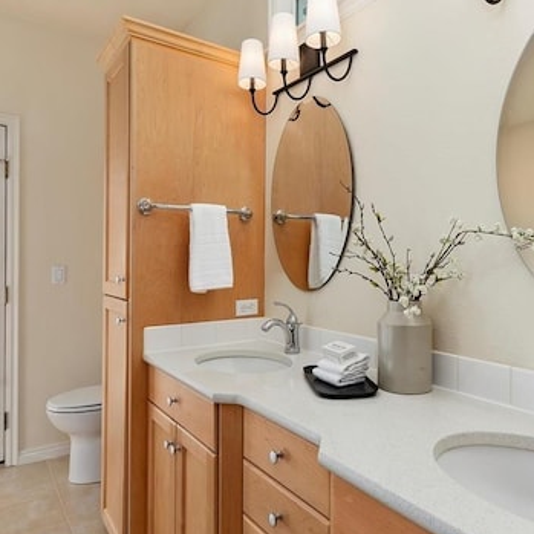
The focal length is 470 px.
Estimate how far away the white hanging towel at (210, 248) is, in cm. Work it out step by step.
Endpoints: (209, 203), (209, 291)
True size ≈ 34.1 cm
Size in the image = 291 − 203 = 88 px
Distance = focal length × true size ÷ size in the image = 470 × 34.1 ÷ 88 = 182.1 cm
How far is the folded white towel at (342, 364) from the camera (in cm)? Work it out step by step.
Endpoints: (317, 367), (369, 361)
True size ≈ 14.3 cm
Size in the image = √((369 − 317)² + (367 − 361)²) = 52 px
Distance = focal length × true size ÷ size in the image = 470 × 14.3 ÷ 52 = 129.2 cm
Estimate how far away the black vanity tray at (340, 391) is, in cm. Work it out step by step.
Endpoints: (303, 376), (377, 392)
True size ≈ 19.8 cm
Size in the image = √((377 − 303)² + (392 − 376)²) = 76 px
Distance = focal length × true size ÷ size in the image = 470 × 19.8 ÷ 76 = 122.4 cm
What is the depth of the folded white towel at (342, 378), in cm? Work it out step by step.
Endpoints: (312, 372), (365, 379)
True size ≈ 14.7 cm
Size in the image = √((365 − 312)² + (379 − 372)²) = 53 px
Distance = focal length × true size ÷ size in the image = 470 × 14.7 ÷ 53 = 130.4 cm
